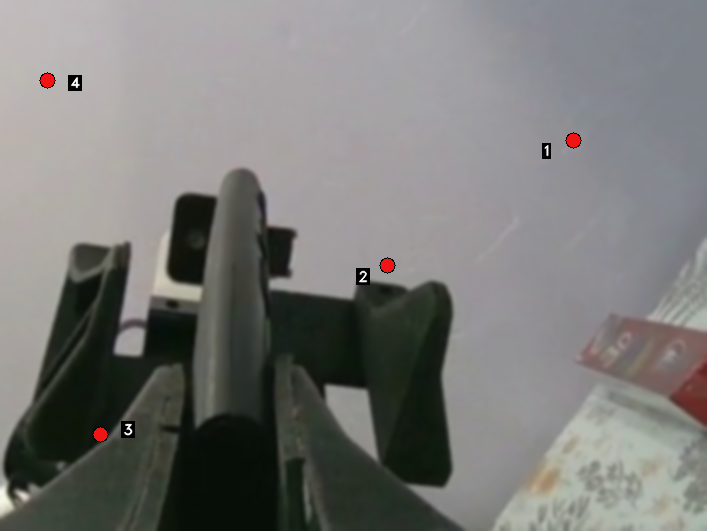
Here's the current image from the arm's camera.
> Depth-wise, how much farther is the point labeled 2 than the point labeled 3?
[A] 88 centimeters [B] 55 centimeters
[B] 55 centimeters
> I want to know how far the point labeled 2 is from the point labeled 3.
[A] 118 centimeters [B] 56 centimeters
[B] 56 centimeters
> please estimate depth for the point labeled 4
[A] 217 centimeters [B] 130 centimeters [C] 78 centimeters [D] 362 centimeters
[C] 78 centimeters
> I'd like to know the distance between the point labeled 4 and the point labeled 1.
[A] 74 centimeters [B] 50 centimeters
[B] 50 centimeters
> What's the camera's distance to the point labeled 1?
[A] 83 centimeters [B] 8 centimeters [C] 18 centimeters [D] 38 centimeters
[A] 83 centimeters
